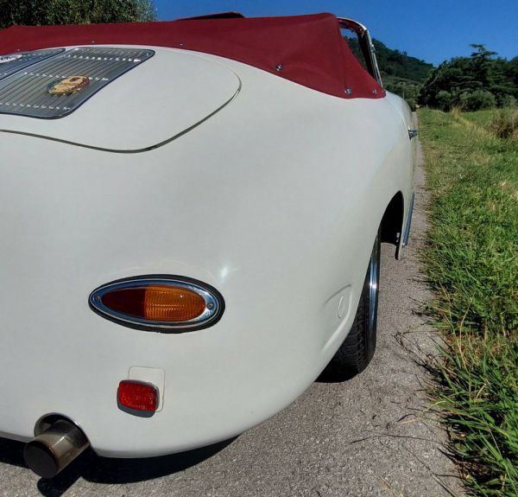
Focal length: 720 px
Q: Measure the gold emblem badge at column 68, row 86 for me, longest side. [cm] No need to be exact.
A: 8 centimeters
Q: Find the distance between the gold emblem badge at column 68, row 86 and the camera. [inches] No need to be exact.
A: 53 inches
